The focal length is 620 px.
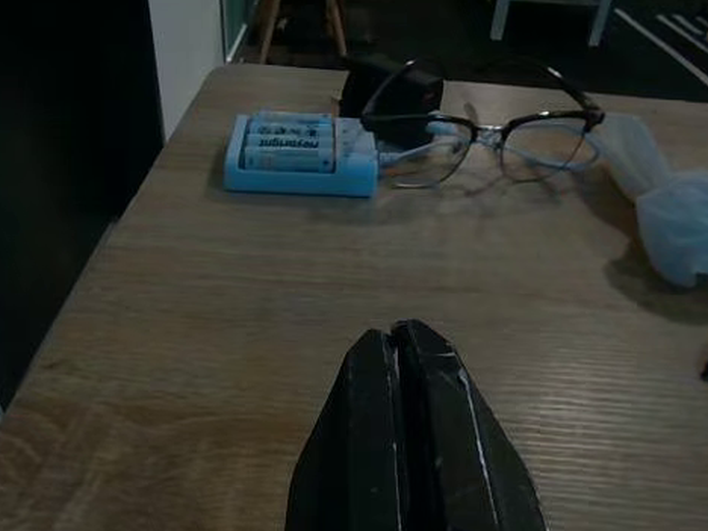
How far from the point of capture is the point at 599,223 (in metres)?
0.34

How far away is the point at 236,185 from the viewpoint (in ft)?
1.10

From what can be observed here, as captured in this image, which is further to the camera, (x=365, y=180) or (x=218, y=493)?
(x=365, y=180)

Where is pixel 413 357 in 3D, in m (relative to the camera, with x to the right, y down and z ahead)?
(0.008, 0.013, 0.089)

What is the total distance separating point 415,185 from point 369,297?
0.10 meters

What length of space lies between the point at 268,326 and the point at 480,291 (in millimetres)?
98

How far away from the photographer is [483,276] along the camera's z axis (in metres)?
0.29

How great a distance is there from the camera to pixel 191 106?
417 millimetres

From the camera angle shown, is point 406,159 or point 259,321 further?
point 406,159

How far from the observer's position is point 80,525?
0.607ft

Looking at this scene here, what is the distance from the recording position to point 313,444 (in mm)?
85

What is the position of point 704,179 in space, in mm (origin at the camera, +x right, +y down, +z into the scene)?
(163, -40, 291)

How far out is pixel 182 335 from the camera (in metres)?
0.25

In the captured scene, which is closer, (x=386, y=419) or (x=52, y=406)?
(x=386, y=419)

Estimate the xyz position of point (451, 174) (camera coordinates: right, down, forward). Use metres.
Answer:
(0.057, -0.053, 0.367)

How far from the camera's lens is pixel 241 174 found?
331 millimetres

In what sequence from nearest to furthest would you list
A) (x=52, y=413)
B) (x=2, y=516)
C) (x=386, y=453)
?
(x=386, y=453)
(x=2, y=516)
(x=52, y=413)

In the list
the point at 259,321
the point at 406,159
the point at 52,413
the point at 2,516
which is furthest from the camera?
the point at 406,159

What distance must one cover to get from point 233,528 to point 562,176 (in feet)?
0.93

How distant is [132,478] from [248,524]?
42 mm

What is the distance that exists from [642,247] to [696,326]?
5.9cm

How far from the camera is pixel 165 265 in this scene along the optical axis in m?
0.29

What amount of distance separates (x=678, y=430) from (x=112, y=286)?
0.770 ft
